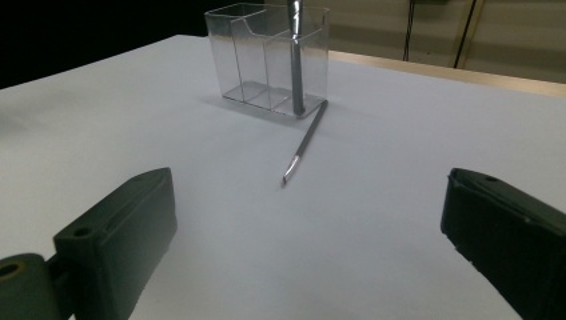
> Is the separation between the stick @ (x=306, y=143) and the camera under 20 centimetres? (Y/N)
N.
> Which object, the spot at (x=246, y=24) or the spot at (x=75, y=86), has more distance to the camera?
The spot at (x=75, y=86).
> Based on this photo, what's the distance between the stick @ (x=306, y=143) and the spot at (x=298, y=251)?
Approx. 11.7 centimetres.
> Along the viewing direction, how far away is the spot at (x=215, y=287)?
Approx. 16.8 centimetres.
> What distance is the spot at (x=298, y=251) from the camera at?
Approx. 18.3 centimetres.
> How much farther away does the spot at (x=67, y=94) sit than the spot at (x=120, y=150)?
Approx. 13.0 centimetres.
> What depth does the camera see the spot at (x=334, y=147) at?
Approx. 26.8 centimetres.
